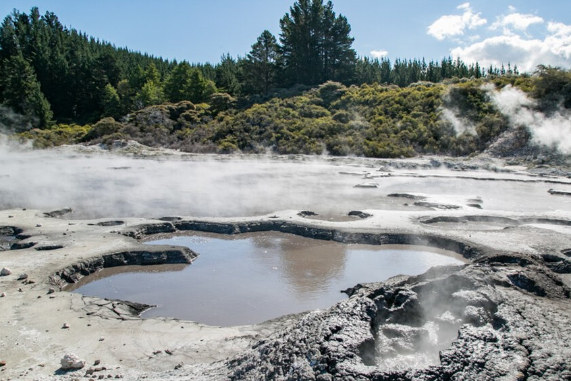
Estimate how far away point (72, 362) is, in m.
4.973
